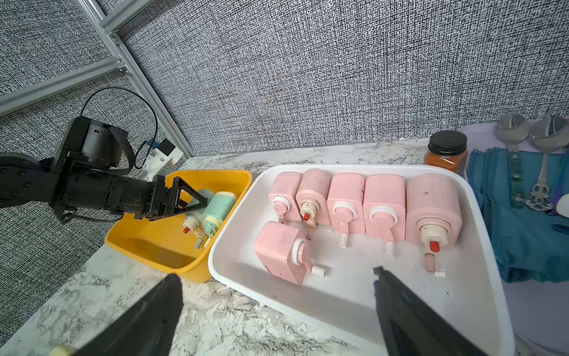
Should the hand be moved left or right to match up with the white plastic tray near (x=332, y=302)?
Right.

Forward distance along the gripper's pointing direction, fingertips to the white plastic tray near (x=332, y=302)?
About 115 mm.

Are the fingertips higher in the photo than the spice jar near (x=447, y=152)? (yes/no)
No.

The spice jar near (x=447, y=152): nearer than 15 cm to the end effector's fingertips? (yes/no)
No.

